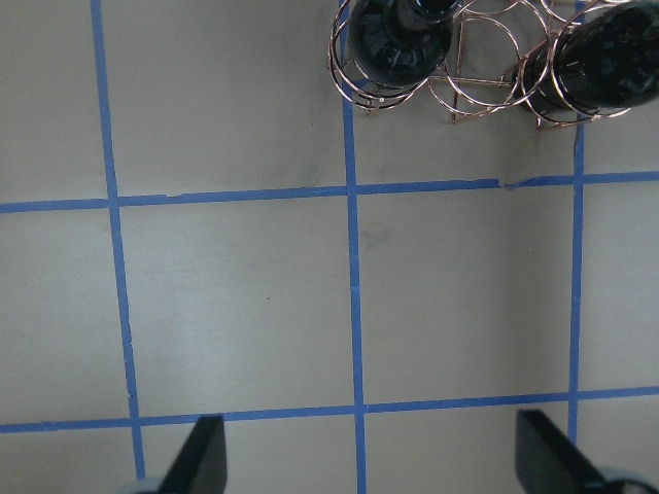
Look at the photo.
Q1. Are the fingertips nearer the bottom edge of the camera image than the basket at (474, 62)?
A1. Yes

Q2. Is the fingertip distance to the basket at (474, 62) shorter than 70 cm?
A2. Yes

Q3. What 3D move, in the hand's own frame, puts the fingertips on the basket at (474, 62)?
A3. Right 13.0 cm, up 21.4 cm, forward 33.7 cm

